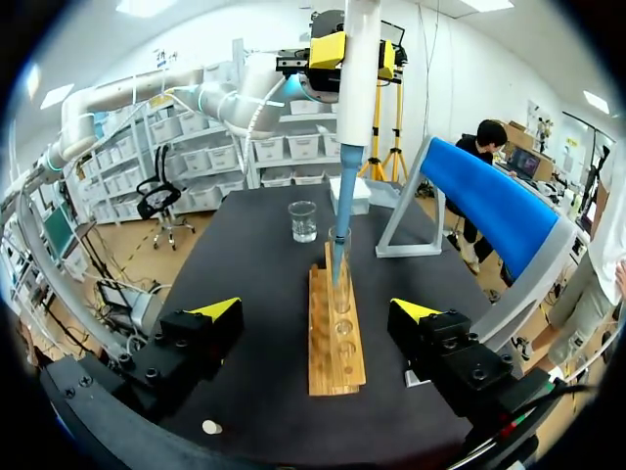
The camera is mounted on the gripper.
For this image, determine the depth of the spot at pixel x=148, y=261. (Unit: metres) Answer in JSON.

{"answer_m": 1.519}

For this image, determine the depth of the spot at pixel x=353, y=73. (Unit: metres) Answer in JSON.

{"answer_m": 0.103}

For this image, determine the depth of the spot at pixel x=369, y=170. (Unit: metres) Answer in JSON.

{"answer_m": 1.999}

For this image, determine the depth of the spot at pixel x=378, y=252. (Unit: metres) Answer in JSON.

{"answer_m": 0.446}

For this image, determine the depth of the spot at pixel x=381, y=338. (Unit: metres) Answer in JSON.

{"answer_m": 0.286}

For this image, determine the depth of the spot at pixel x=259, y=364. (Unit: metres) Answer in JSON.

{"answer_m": 0.258}

